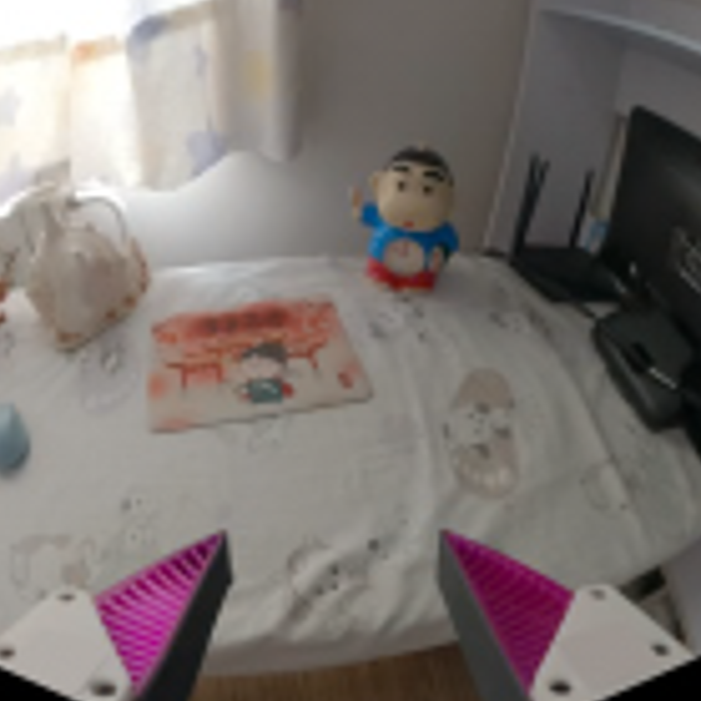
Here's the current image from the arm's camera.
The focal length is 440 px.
How far is the mouse located at column 2, row 446 from me, looking through this camera, in inches? Answer: 14.4
How far does the camera sit from the table located at column 380, row 441, in inches? Answer: 18.7
Depth of the spot at column 17, row 607 from the viewer, in inches? Answer: 10.5
Please report how much more distance separates the camera from the spot at column 325, row 204 than from the spot at column 562, row 491. [inches] Answer: 17.4
From the camera, how far is the spot at column 128, row 557, in inches? Answer: 13.4
Find the distance between the table located at column 380, row 441 and the spot at column 506, row 234. [inches] Answer: 28.2
